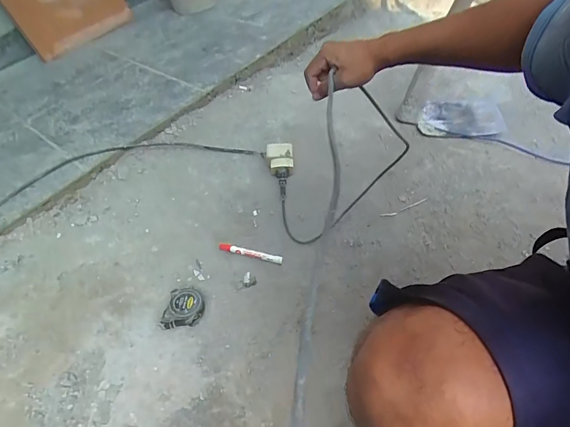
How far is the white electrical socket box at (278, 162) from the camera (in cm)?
92.6
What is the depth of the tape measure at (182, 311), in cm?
74.0
